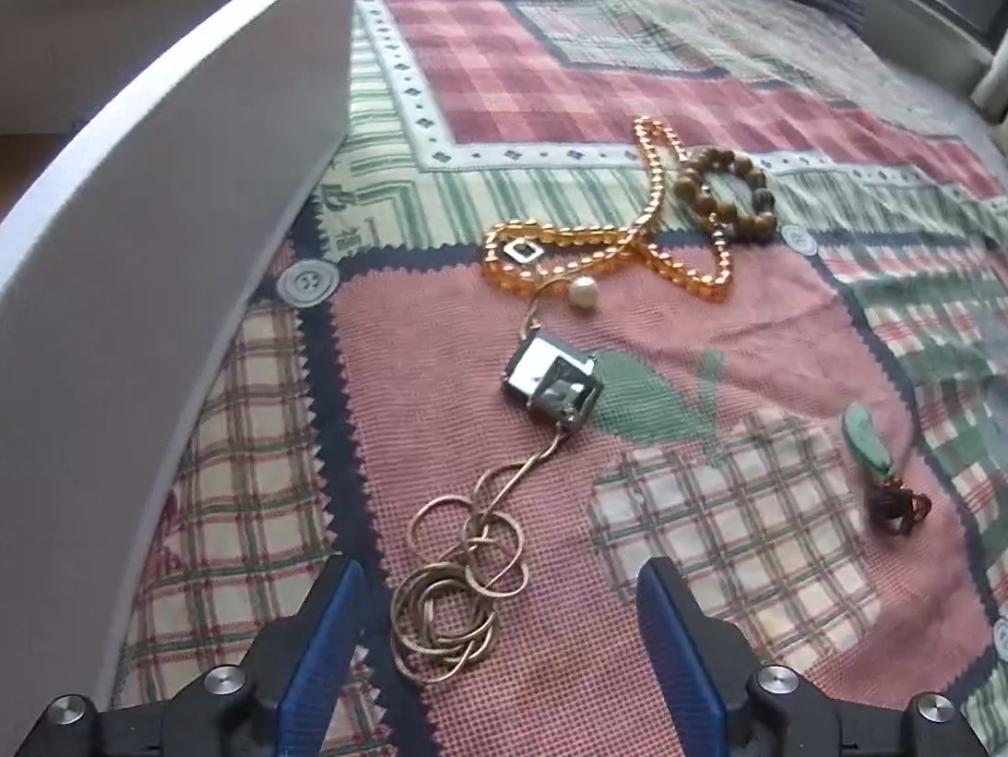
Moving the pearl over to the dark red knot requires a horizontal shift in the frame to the right.
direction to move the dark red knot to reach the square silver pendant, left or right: left
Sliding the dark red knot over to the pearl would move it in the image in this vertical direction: up.
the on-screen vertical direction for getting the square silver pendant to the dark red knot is down
